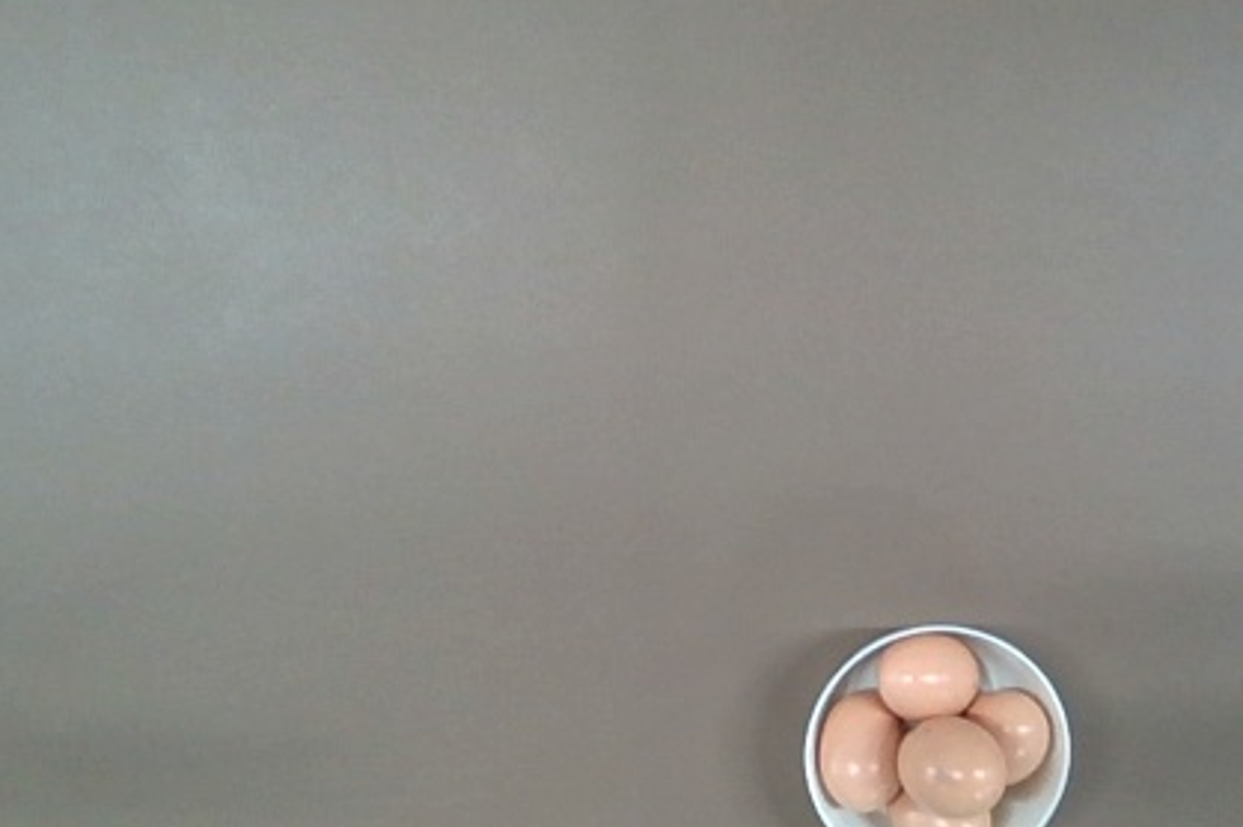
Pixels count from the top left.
**Question:** Against the bowl @ x=1030, y=804, is the top egg down or up in the picture?
**Answer:** Up

**Question:** Is the top egg narrower than a width of 3 inches? Yes or no?
**Answer:** Yes

